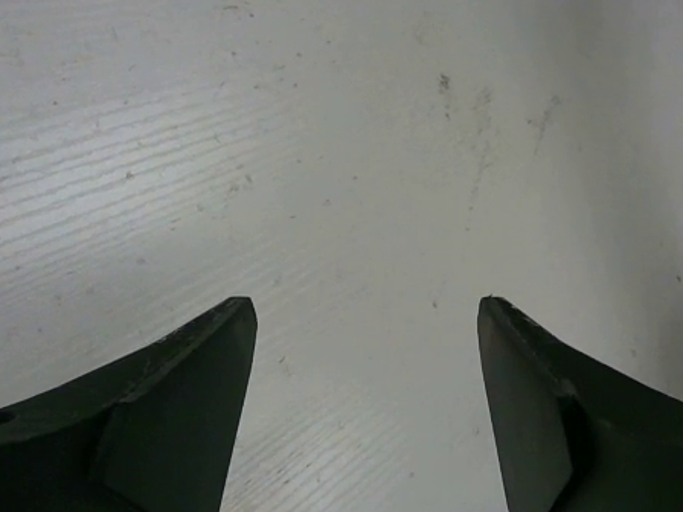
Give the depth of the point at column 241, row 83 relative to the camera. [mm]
235 mm
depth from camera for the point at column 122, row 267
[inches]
8 in
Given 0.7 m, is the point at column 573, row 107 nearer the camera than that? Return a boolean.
True
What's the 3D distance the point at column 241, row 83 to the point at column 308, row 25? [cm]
5 cm
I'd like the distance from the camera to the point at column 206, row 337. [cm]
12 cm
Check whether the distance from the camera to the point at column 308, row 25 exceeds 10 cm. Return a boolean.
True
